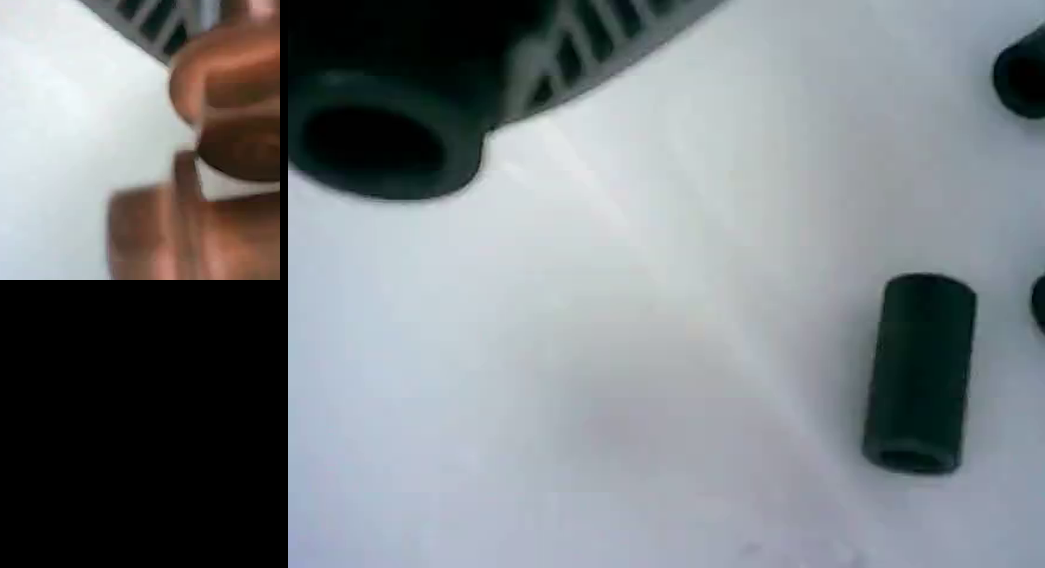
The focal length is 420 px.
depth reading for the surface at (21, 208): 14 cm
estimated 3D distance, the surface at (54, 79) to the surface at (108, 47): 2 cm
the surface at (1, 19) depth estimate: 12 cm
the surface at (12, 34) depth: 12 cm
